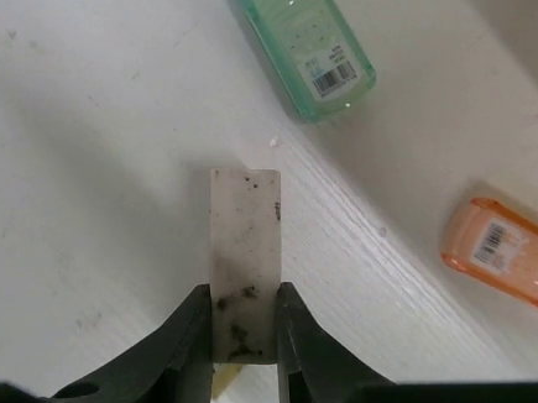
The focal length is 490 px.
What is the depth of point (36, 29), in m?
0.153
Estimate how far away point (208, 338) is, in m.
0.127
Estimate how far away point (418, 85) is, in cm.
16.6
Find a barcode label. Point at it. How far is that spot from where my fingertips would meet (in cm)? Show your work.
Where the fingertips would meet: at (247, 294), depth ≈ 14.9 cm
Barcode label: at (500, 242), depth ≈ 16.3 cm
Ahead = object depth − fingertip depth = 16.3 − 14.9 = 1.4 cm
Right of the fingertips ≈ 8.4 cm
Down from the fingertips ≈ -1.5 cm
Distance = √(ahead² + right² + down²) = √(1.4² + 8.4² + (-1.5)²) = 8.6 cm
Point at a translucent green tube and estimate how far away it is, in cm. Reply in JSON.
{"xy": [324, 67], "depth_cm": 15.0}
